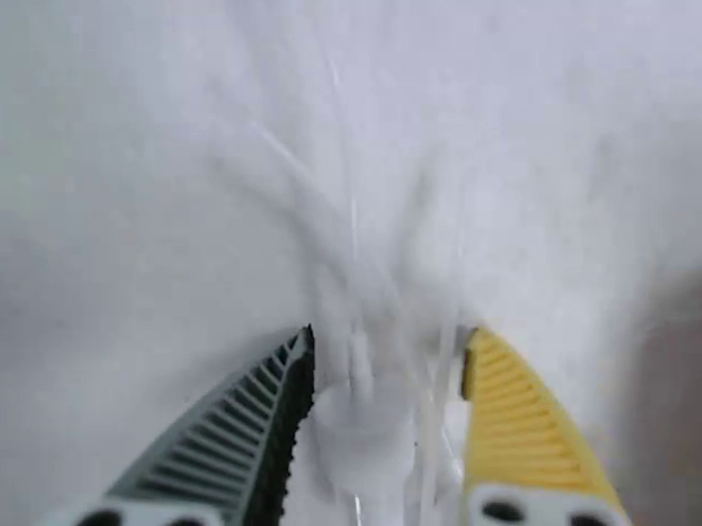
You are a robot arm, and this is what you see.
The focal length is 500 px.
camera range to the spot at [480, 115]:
12.4cm
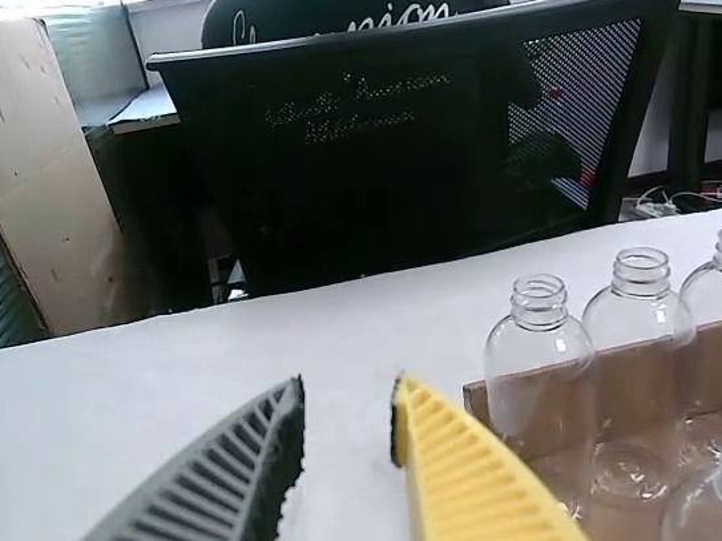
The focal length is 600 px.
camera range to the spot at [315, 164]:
58.0cm
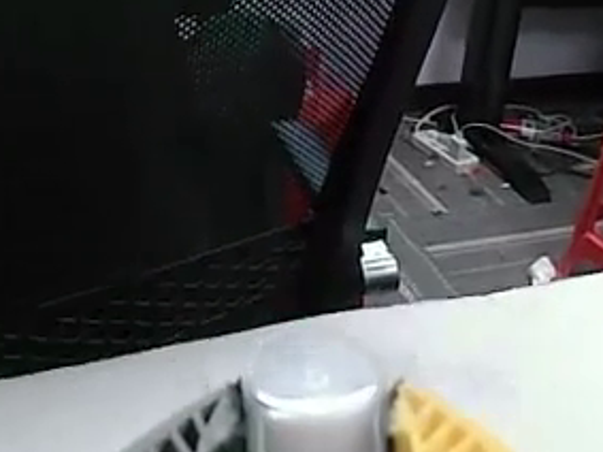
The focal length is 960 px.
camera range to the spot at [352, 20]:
49.8cm
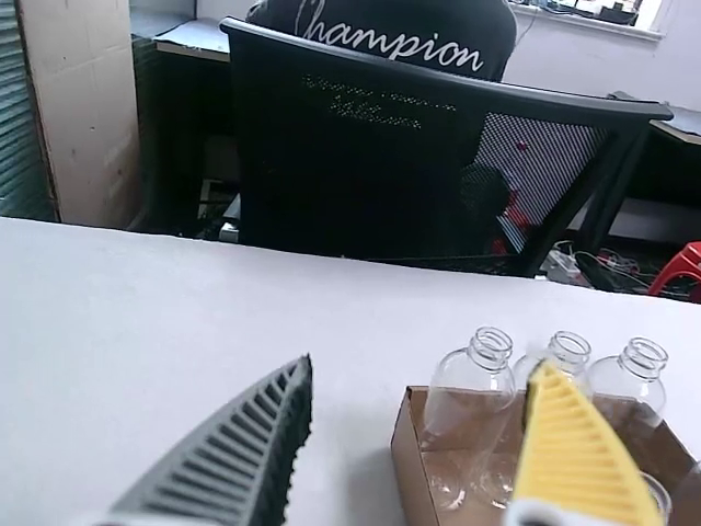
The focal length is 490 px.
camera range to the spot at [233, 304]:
40.9cm
